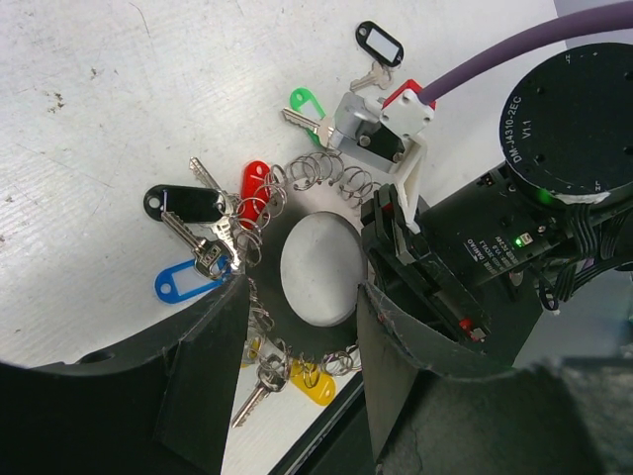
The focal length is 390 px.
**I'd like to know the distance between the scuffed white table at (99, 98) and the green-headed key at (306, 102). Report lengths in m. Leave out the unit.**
0.140

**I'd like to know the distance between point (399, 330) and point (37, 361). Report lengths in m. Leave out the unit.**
0.196

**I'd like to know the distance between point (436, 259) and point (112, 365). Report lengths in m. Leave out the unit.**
0.178

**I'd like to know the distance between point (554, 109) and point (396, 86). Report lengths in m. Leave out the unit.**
0.206

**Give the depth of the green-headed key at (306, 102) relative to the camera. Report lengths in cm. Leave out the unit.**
29.3

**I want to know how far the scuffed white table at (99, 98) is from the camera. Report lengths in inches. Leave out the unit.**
8.5

